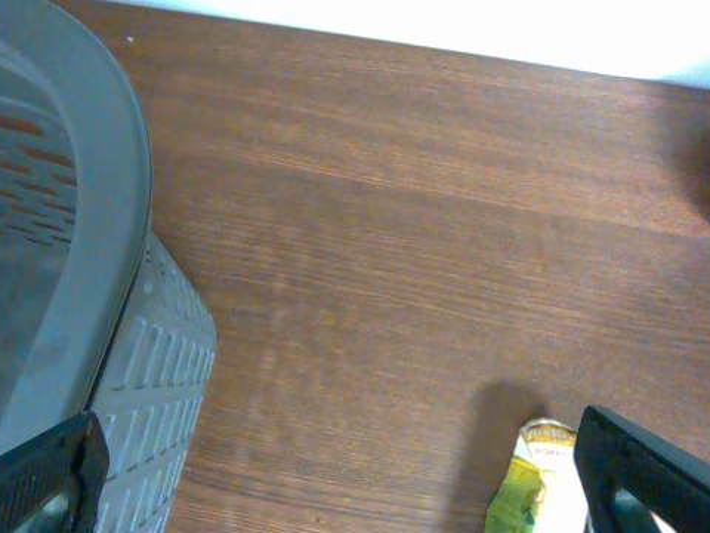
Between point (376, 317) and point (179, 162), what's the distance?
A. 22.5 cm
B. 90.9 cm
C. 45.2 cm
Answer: A
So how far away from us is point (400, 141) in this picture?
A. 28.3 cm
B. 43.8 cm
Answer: B
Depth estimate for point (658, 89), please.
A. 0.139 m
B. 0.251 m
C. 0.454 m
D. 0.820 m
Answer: C
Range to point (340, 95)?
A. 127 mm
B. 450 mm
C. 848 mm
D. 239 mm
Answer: B
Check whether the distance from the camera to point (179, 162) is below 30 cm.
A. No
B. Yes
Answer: A
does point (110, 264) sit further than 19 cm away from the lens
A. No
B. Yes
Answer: A
